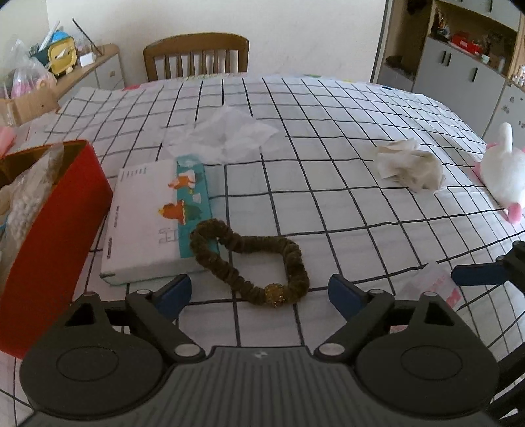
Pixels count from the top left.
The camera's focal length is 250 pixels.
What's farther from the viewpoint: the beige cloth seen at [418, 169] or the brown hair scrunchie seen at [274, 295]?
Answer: the beige cloth
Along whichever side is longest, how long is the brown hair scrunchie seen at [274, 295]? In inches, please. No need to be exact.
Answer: approx. 3 inches
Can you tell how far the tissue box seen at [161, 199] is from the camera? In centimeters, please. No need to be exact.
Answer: approx. 18 centimeters
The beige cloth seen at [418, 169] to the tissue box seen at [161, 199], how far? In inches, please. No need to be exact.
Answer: approx. 10 inches
